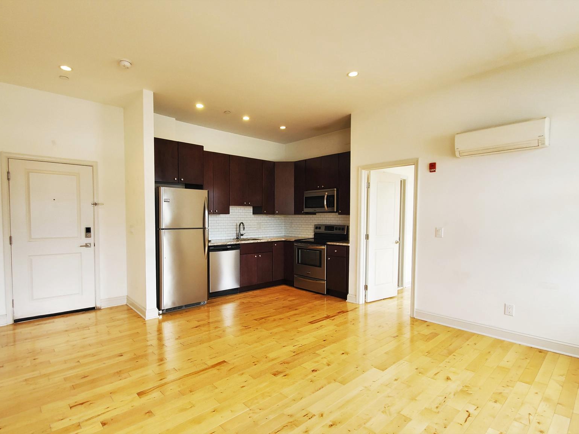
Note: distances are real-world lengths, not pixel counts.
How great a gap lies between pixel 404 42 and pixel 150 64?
2.49 metres

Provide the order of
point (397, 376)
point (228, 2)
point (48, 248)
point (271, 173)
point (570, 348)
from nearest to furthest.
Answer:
point (228, 2), point (397, 376), point (570, 348), point (48, 248), point (271, 173)

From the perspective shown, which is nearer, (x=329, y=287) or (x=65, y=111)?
(x=65, y=111)

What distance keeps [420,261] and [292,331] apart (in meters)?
1.87

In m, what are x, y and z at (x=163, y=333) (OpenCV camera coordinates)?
(-1.46, 1.34, 3.24)

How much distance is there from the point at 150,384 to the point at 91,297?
2.41m

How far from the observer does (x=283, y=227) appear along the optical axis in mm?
6592

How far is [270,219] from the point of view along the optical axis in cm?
632

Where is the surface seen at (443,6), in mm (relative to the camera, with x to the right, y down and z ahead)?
(1127, -1568, 2261)

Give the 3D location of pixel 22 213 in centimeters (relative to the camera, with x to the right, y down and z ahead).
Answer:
(-339, -4, 342)

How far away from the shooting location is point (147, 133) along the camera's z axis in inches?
143

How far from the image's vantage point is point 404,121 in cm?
400

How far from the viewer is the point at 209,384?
2285 millimetres

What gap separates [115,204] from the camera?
412cm

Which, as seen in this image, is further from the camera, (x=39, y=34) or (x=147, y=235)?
(x=147, y=235)

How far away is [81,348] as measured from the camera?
111 inches

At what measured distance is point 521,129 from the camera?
3069mm

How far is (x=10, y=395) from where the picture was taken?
203cm

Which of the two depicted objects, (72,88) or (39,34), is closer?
(39,34)

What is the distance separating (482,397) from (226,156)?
4.58 m

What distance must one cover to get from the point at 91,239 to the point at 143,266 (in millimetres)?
940

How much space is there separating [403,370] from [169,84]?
3910 millimetres

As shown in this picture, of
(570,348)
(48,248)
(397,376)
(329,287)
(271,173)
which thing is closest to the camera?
(397,376)
